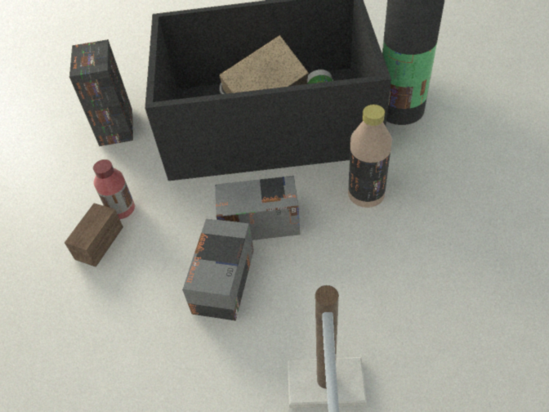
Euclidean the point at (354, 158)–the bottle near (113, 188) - 381 mm
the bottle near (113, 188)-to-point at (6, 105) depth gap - 267 mm
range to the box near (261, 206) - 856 mm
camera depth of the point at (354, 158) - 863 mm
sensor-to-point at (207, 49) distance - 1086 mm
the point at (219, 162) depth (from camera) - 974 mm
